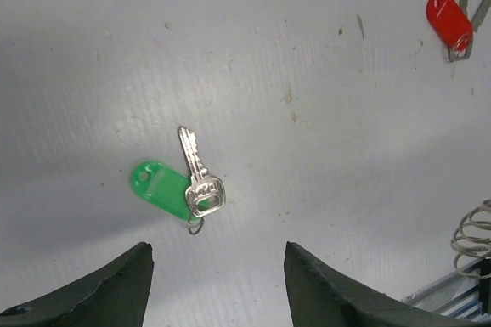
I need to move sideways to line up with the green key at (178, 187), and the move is 24 millimetres to the left.
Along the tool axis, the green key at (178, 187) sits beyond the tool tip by 49 millimetres.
